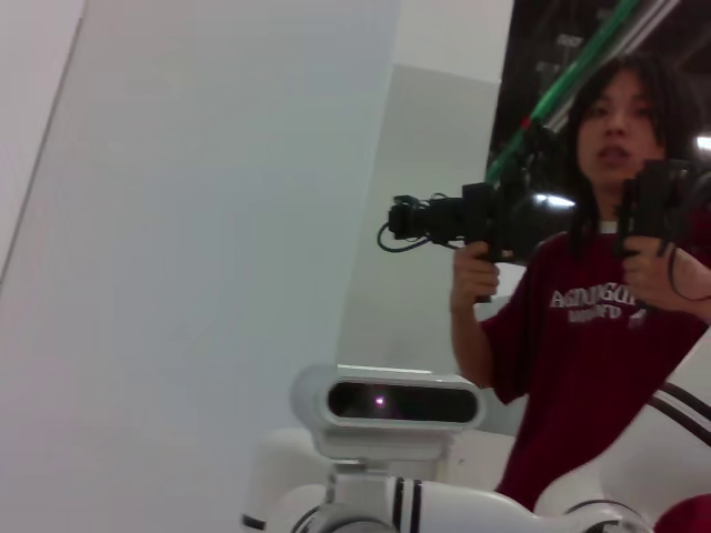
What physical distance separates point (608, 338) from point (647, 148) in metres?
0.289

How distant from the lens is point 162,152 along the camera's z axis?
828mm

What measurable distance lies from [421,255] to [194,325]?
108.0 cm

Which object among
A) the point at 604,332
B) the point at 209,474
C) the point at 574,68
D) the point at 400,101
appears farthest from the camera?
the point at 574,68

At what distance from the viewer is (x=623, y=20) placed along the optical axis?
10.392ft

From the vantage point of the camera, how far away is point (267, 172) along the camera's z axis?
84.4 centimetres

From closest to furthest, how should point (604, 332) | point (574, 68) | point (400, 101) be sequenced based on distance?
point (604, 332), point (400, 101), point (574, 68)

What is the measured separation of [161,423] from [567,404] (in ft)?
1.830

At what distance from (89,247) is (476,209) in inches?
20.43

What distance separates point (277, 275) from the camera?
0.827 metres

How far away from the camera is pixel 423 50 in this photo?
1.903 meters

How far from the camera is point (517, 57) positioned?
185.80 inches

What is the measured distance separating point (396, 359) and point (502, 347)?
2.150ft

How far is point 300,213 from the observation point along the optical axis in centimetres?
84.3

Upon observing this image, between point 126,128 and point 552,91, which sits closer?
point 126,128

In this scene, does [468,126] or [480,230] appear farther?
[468,126]

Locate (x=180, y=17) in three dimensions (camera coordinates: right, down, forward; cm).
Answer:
(-21.1, -31.9, 86.1)

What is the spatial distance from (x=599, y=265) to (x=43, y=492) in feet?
2.596

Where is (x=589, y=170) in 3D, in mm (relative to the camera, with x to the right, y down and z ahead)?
(372, -154, 1054)

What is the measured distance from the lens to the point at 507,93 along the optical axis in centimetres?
503.2

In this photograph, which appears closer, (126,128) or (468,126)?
(126,128)

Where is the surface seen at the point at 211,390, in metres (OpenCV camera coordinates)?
(-0.160, 0.142, 0.795)

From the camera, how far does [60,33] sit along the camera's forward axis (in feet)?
2.619
